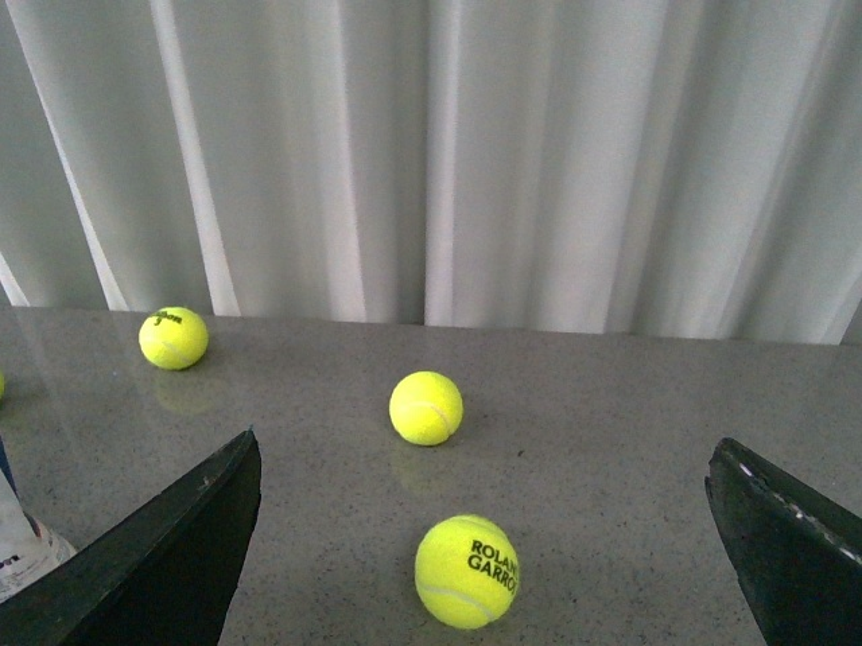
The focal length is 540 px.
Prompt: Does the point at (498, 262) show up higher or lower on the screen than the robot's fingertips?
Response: higher

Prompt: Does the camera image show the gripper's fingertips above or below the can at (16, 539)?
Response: above

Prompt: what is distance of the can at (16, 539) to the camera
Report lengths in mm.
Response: approximately 311 millimetres

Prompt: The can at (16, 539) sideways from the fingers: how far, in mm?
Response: 251 millimetres to the left

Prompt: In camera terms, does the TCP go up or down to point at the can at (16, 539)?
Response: down

